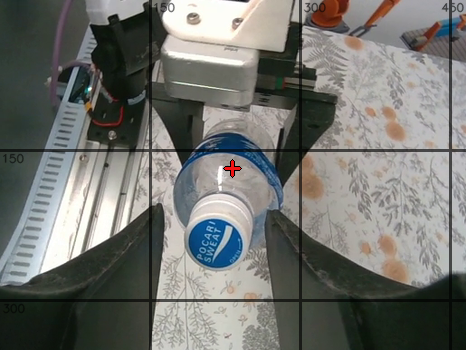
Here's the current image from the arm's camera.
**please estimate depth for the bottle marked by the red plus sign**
7.4 inches.

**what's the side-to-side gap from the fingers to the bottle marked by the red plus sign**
Right by 0.3 inches.

